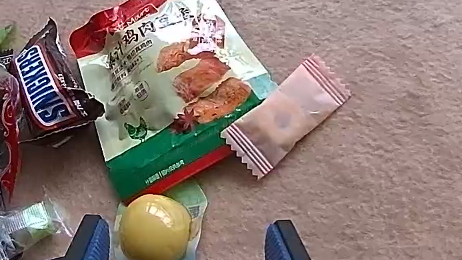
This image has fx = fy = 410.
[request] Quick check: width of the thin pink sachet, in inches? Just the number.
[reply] 0.8
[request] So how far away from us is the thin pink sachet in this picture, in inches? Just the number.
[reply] 5.8
